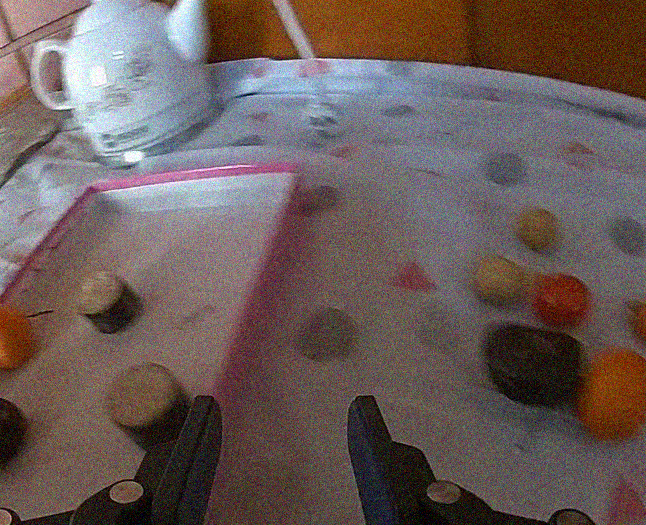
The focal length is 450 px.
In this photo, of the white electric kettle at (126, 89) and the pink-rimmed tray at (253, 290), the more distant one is the white electric kettle.
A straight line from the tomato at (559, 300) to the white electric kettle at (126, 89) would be 0.389 meters long.
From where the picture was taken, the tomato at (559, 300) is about 0.198 meters away.
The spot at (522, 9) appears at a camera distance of 0.344 meters.
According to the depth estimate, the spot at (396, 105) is 0.404 meters from the camera.
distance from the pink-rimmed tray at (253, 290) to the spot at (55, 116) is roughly 0.568 meters
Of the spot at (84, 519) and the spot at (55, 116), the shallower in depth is the spot at (84, 519).
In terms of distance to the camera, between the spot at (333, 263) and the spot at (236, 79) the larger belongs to the spot at (236, 79).
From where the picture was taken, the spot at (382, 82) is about 0.415 meters away.
